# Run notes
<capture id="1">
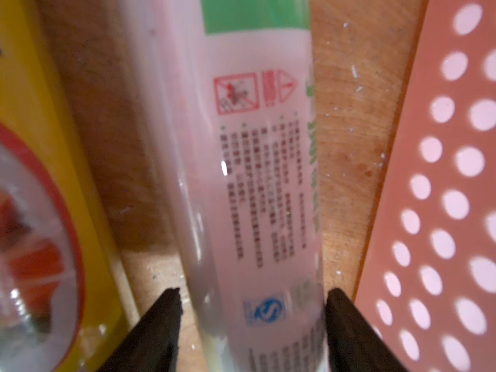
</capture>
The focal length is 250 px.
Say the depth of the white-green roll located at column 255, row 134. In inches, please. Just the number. 2.3
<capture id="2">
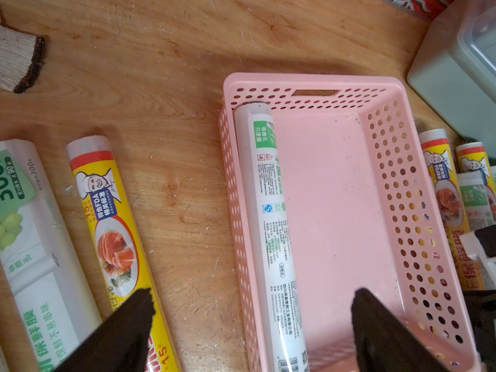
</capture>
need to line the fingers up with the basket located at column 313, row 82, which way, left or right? right
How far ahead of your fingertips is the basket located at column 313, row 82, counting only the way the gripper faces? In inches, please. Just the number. 9.4
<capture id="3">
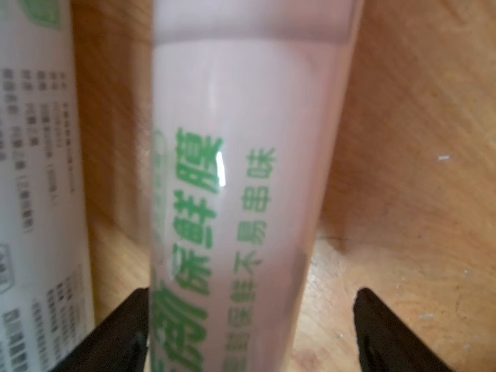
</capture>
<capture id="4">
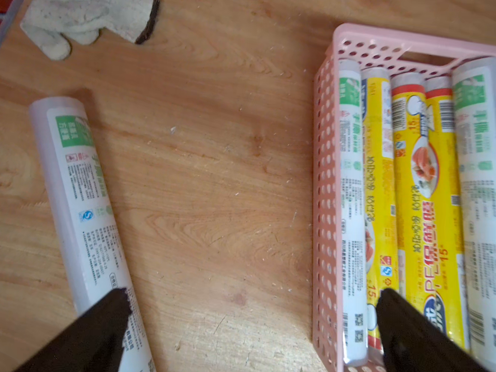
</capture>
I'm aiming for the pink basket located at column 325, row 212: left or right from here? right
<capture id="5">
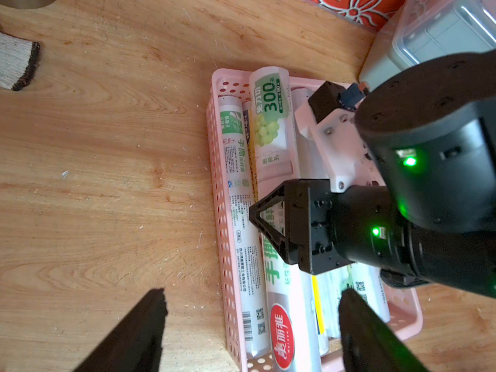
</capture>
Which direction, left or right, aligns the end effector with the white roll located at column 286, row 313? right
